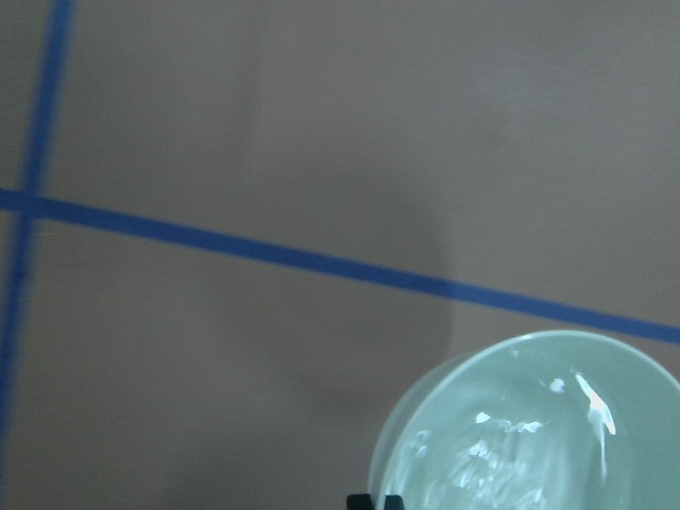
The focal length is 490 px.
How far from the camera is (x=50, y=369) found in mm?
234

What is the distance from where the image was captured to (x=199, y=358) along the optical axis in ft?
0.795

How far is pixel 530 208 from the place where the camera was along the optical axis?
10.30 inches

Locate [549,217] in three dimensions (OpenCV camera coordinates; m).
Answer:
(0.112, -0.021, 0.263)

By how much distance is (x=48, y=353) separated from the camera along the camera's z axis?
0.234 meters

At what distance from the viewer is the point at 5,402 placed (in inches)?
9.18

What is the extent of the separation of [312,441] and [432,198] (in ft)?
0.454

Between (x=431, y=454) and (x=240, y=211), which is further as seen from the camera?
(x=240, y=211)

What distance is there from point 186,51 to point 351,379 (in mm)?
181

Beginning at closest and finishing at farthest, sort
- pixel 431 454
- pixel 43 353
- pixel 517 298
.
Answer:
pixel 431 454 < pixel 43 353 < pixel 517 298

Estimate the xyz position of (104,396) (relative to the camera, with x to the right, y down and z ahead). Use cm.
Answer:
(-11.3, 6.7, 23.7)

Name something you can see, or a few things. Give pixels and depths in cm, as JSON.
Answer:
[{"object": "bowl", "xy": [531, 426], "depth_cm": 21.6}]

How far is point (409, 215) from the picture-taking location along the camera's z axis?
254 mm

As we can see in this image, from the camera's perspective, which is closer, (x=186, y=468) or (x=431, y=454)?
(x=431, y=454)

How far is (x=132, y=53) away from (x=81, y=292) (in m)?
0.117

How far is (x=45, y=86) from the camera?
232 mm

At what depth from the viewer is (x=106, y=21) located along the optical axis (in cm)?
23.4
